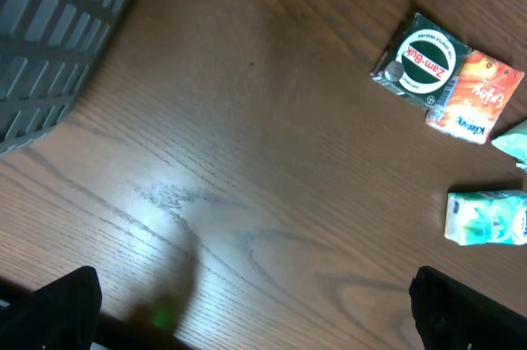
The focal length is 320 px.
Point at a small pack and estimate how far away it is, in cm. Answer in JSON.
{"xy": [488, 216], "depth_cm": 31.9}
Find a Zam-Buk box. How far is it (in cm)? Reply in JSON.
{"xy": [427, 61], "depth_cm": 29.0}
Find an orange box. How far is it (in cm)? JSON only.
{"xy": [474, 93], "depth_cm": 29.0}
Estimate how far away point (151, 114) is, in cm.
31.4
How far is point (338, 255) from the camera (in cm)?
35.5
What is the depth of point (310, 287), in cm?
36.2
